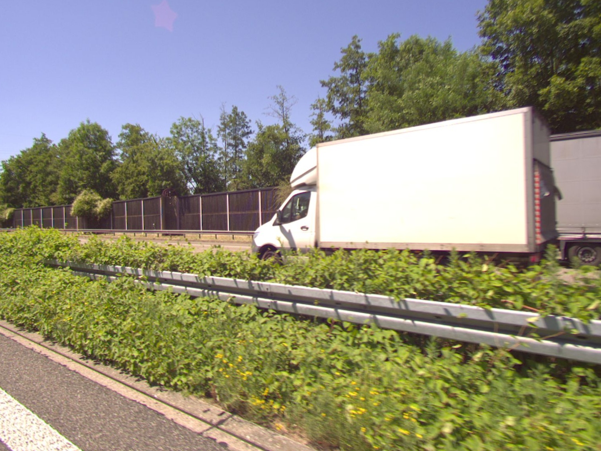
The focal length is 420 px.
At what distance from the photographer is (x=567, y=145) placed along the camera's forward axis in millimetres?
6839

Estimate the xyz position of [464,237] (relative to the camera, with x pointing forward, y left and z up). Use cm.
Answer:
(776, -291, -20)

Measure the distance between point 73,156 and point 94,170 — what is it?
115 inches

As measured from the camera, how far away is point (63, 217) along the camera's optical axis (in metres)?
53.3

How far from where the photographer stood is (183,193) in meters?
42.4

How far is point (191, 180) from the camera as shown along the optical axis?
131ft

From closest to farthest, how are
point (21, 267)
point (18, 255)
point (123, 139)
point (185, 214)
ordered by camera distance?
1. point (18, 255)
2. point (21, 267)
3. point (185, 214)
4. point (123, 139)

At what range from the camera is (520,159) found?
283 inches

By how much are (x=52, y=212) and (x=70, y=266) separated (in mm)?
56758

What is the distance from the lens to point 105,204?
1805 inches

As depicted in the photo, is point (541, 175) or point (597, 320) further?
point (541, 175)

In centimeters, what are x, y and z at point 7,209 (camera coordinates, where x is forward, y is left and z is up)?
(6721, 5056, 271)

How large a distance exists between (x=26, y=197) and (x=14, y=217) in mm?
8419

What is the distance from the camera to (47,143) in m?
62.4

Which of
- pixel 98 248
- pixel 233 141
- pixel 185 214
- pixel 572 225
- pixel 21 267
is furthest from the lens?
pixel 233 141

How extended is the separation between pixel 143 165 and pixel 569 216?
41.8 metres

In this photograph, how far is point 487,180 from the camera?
7.50 meters

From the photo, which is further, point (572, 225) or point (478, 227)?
point (478, 227)

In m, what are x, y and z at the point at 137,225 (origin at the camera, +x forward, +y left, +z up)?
(41.73, 16.94, -0.02)

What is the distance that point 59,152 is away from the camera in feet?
194

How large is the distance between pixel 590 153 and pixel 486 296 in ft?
15.0

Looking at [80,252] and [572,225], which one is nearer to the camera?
[572,225]

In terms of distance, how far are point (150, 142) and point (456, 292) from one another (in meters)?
47.8
